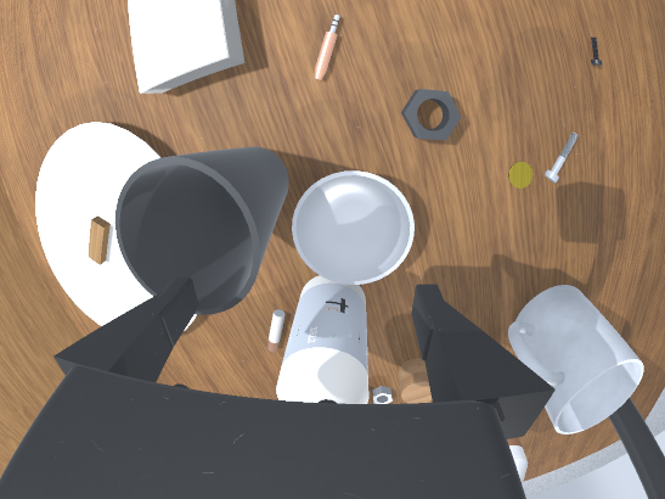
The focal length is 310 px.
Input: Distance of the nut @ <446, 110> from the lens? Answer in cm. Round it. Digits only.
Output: 18
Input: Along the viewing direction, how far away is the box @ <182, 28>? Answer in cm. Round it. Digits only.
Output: 15
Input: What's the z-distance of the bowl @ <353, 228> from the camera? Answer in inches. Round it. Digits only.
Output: 9
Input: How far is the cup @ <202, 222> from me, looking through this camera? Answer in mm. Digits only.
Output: 189
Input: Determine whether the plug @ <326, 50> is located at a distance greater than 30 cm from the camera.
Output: nope
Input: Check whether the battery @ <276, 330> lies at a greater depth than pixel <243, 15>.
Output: yep
